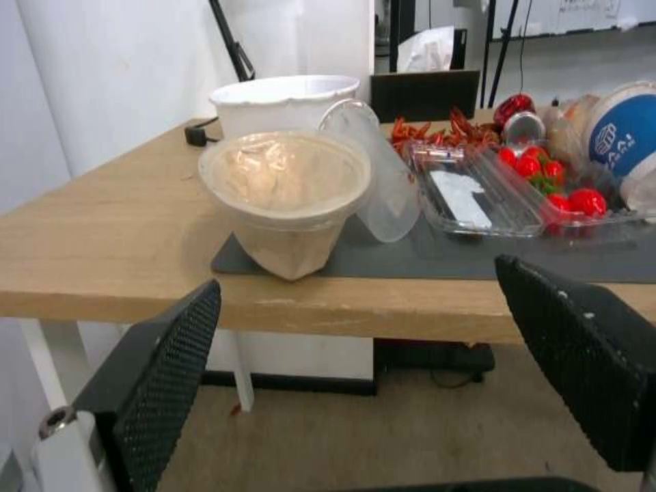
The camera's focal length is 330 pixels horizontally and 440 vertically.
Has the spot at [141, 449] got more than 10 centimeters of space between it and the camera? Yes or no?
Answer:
no
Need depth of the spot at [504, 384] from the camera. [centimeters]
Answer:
113 centimeters
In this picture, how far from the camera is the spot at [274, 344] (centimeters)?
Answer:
110 centimeters
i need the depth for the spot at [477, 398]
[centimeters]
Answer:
109 centimeters
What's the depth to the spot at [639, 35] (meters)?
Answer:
2.33 meters
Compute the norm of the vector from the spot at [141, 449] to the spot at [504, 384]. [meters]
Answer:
1.27 meters
